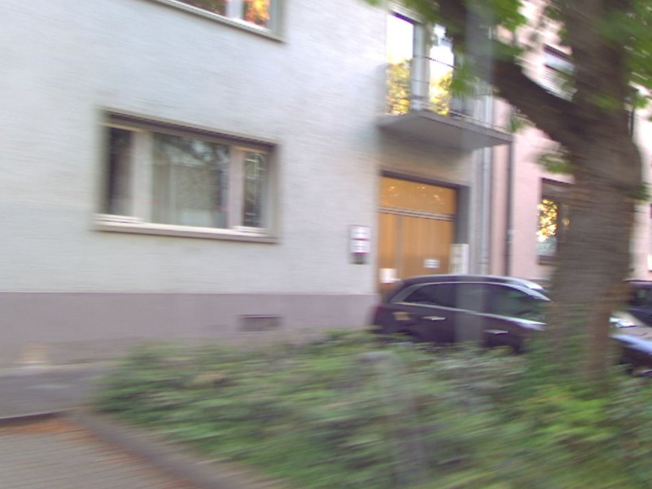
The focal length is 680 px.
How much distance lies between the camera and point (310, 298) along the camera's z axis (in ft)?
37.0

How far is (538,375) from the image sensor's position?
16.0 feet

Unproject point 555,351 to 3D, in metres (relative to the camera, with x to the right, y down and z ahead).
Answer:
(1.59, 0.72, 4.84)

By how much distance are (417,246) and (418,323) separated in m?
7.49

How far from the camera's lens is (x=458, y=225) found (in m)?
14.7

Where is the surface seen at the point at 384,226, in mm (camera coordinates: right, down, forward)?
(1099, -327, 13091)

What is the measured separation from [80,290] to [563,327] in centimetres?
604

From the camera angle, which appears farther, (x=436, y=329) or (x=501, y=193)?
(x=501, y=193)

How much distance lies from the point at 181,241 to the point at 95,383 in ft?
11.8

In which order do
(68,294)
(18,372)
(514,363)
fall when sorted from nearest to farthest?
(514,363)
(18,372)
(68,294)

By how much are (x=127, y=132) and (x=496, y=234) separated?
27.6 feet

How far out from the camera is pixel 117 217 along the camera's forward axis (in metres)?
9.15

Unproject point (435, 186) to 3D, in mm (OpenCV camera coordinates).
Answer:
(2491, -1278, 15935)

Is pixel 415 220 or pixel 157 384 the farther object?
pixel 415 220

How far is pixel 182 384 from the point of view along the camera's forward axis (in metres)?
6.16

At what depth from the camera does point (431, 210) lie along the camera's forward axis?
14129 millimetres

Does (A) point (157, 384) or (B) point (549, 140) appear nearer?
(B) point (549, 140)

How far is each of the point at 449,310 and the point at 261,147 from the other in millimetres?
4115

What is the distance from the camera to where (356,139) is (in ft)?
39.9

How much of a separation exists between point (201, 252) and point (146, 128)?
6.04ft

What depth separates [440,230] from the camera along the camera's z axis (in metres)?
15.3

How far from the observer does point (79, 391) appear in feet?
22.1

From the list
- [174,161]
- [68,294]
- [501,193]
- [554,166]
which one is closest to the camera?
[554,166]
